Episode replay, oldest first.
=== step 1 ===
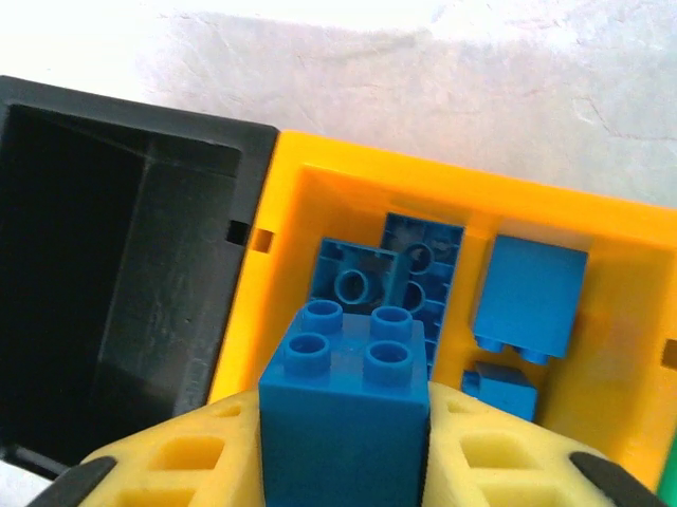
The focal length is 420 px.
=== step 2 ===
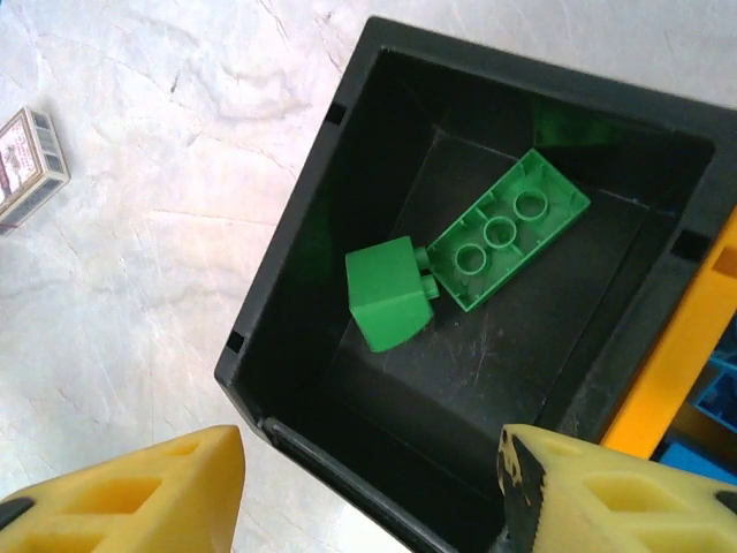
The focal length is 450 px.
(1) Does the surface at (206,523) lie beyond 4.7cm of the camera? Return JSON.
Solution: {"answer": true}
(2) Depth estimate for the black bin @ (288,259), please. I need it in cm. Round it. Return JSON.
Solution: {"answer_cm": 16}
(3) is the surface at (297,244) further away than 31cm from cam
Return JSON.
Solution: {"answer": false}
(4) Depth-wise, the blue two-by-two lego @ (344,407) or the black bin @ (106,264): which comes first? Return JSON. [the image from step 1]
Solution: {"answer": "blue two-by-two lego"}
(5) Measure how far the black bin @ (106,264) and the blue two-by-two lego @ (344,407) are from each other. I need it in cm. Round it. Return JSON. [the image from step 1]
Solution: {"answer_cm": 19}
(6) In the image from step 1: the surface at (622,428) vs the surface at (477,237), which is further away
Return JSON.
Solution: {"answer": "surface at (477,237)"}
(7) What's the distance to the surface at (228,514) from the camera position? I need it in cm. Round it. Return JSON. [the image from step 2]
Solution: {"answer_cm": 8}
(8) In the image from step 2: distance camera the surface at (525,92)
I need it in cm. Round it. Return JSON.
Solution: {"answer_cm": 13}
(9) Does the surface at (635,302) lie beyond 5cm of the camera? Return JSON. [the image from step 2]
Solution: {"answer": true}
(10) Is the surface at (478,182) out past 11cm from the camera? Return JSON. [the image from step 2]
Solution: {"answer": true}
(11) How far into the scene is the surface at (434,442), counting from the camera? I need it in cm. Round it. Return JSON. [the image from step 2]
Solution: {"answer_cm": 21}
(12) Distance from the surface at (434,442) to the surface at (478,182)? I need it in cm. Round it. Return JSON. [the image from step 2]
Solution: {"answer_cm": 12}
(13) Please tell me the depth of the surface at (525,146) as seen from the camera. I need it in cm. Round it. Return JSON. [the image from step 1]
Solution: {"answer_cm": 18}
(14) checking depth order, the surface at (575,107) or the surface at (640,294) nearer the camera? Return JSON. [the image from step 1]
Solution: {"answer": "surface at (640,294)"}
